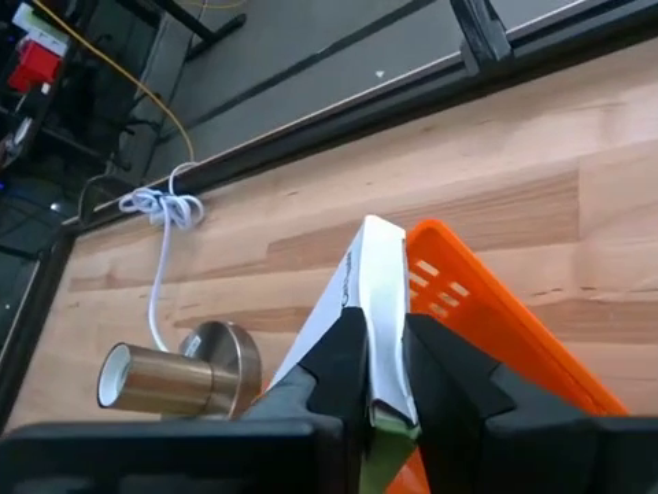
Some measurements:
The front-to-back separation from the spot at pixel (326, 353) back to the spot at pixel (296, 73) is 2.173 metres.
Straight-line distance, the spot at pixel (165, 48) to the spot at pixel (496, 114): 3.766 metres.
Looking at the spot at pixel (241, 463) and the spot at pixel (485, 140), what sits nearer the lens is the spot at pixel (241, 463).
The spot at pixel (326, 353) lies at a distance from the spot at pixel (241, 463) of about 0.044 metres.
